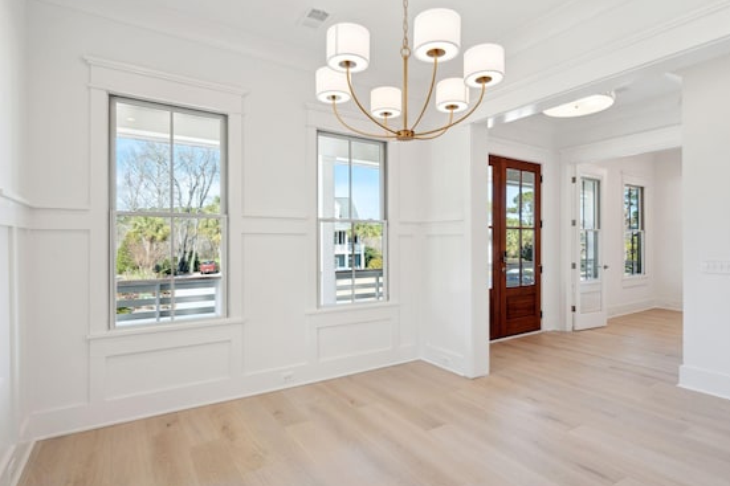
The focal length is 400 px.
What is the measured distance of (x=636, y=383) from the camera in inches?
146

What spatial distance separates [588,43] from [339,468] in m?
3.28

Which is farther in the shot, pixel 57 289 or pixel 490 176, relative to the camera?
pixel 490 176

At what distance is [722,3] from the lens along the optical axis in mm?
2209

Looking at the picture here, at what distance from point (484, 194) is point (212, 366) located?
2.94m

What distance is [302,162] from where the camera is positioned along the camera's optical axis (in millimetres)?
3706

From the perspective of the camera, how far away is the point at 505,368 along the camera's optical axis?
13.7 ft

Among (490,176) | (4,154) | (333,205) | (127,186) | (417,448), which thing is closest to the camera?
(4,154)

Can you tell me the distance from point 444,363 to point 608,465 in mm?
1941

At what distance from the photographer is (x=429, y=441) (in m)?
2.67

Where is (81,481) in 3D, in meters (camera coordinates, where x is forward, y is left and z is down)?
(2.24, 1.55, 1.30)

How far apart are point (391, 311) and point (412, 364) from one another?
2.00 ft

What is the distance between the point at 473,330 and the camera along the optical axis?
12.8 feet

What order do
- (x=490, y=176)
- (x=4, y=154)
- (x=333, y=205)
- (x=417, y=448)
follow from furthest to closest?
1. (x=490, y=176)
2. (x=333, y=205)
3. (x=417, y=448)
4. (x=4, y=154)

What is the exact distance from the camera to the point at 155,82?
10.1 feet

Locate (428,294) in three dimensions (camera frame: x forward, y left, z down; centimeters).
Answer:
(447, -70, 57)

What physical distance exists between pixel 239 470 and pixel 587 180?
20.3 ft

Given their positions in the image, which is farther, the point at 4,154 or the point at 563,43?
the point at 563,43

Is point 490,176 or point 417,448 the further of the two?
point 490,176

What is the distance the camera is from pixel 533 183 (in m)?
5.77

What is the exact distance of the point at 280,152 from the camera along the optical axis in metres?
3.59

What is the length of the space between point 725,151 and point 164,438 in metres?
4.93

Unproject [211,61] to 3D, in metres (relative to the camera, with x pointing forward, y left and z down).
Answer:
(3.30, 1.26, -1.49)
